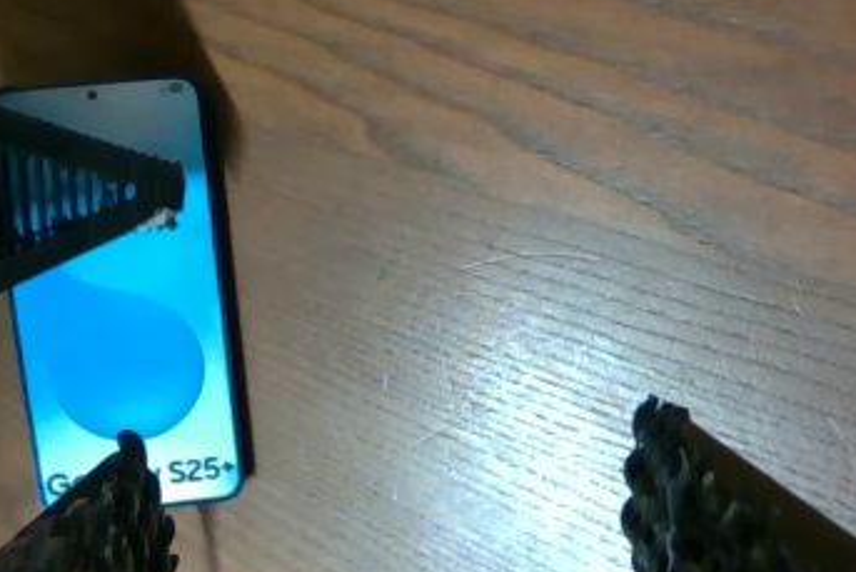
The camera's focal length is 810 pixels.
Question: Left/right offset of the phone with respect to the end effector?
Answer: left by 3.5 inches

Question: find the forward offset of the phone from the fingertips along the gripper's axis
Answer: 6.9 inches

